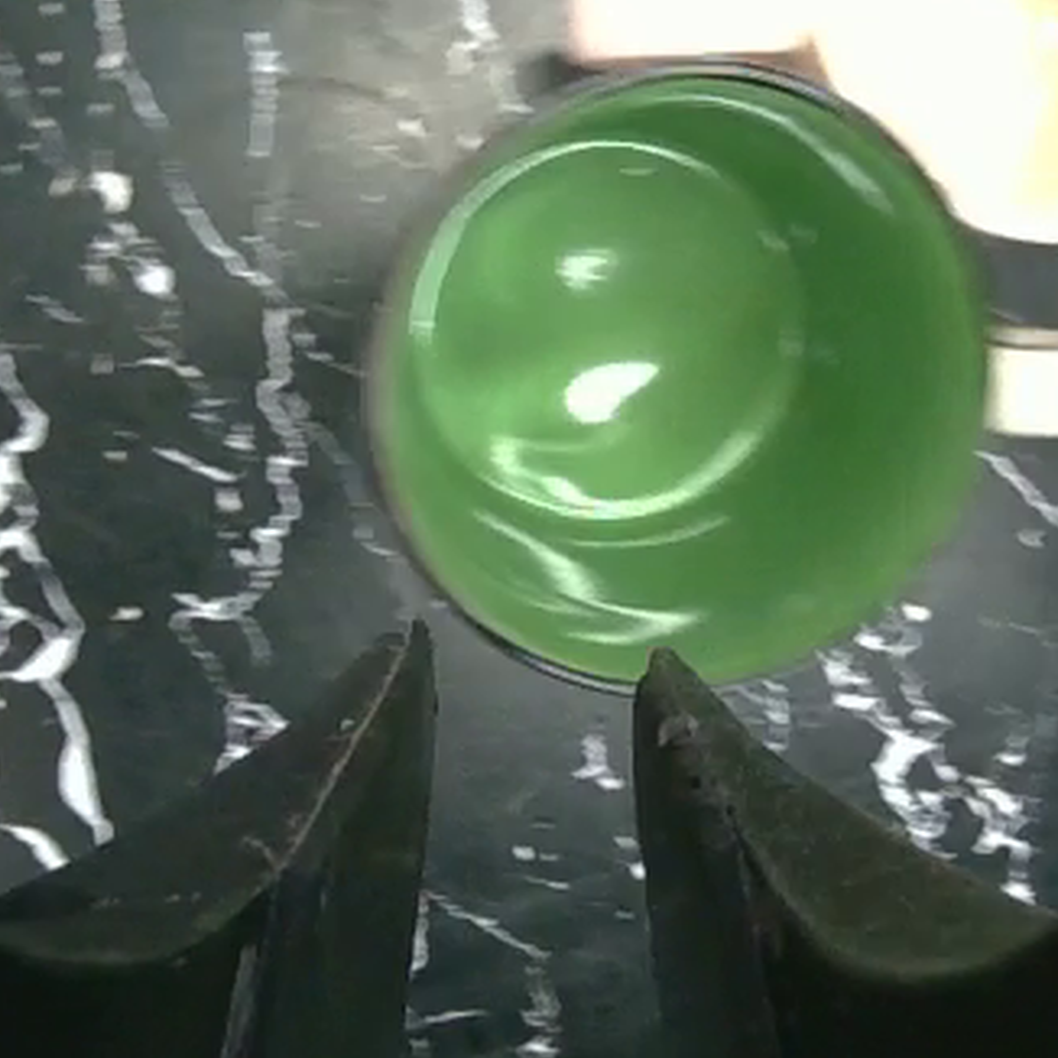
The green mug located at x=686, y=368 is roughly 9.8 centimeters across.
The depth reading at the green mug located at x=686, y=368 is 29.9 centimeters.
